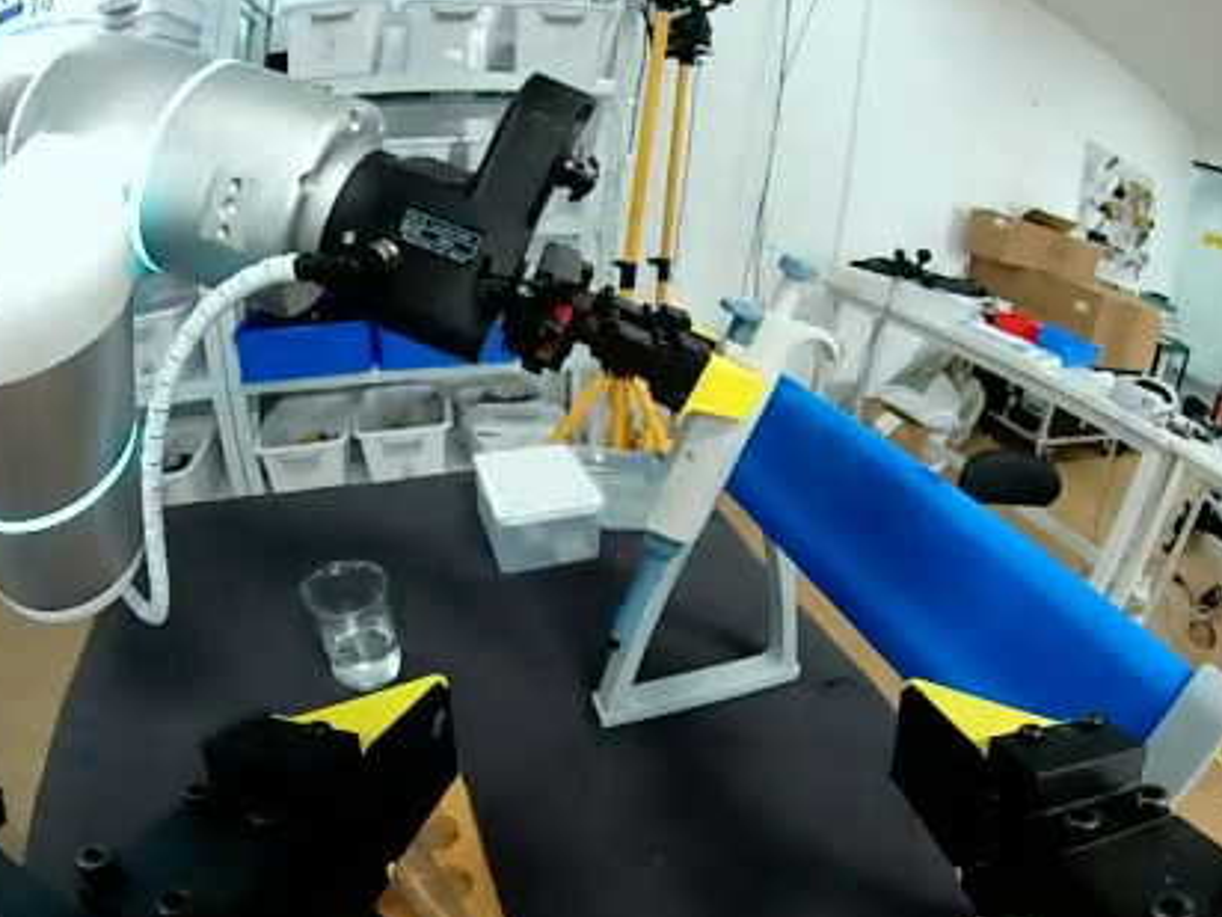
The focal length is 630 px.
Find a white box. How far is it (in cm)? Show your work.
Pixel: (538, 500)
Edge pixels: (483, 515), (600, 500)
Size in the image = √((600 − 483)² + (515 − 500)²) = 118 px
True size ≈ 11.1 cm
Distance from the camera = focal length × true size ÷ size in the image = 630 × 11.1 ÷ 118 = 59.3 cm
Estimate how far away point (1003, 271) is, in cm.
287.3
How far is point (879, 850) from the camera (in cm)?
33.8
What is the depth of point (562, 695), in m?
0.447
